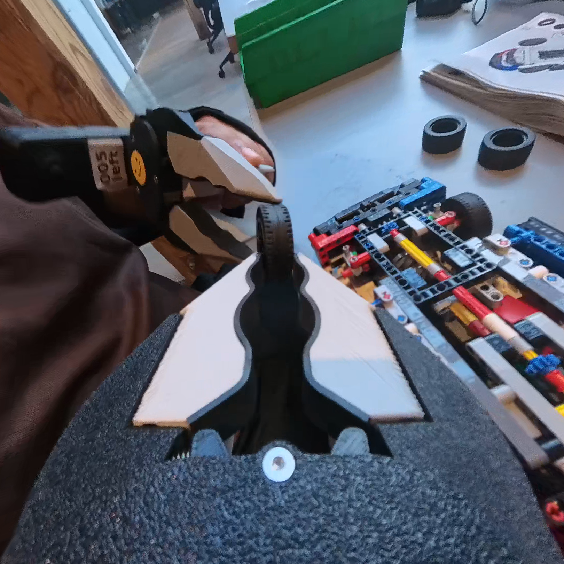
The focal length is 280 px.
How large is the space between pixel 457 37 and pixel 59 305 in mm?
677

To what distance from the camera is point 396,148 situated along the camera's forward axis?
0.36m

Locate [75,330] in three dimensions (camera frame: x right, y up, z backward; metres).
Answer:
(-0.173, -0.041, -0.233)

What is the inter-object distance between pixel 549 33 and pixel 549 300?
0.47 metres

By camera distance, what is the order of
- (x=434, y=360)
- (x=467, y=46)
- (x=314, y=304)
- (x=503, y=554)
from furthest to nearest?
(x=467, y=46) → (x=314, y=304) → (x=434, y=360) → (x=503, y=554)

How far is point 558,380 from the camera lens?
0.417 feet

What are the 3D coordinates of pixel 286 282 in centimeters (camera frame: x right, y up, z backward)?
(0.2, 0.0, -14.7)

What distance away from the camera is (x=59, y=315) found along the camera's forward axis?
22.5cm

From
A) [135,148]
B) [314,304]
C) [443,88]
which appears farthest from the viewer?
[443,88]

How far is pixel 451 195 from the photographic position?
29.2 cm

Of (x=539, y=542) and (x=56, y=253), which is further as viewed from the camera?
(x=56, y=253)

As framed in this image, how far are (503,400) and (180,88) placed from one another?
157.27 inches

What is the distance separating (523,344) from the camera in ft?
0.46

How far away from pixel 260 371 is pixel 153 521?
21.2cm

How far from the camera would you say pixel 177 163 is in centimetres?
19.6

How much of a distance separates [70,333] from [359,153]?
38.1cm

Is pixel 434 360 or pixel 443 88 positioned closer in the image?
pixel 434 360

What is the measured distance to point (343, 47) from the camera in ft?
1.59

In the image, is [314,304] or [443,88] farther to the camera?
[443,88]

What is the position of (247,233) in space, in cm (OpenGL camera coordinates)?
(-2.8, 3.7, -21.8)

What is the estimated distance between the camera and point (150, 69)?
4123mm

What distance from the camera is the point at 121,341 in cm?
25.2

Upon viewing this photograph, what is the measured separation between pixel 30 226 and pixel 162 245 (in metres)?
0.88
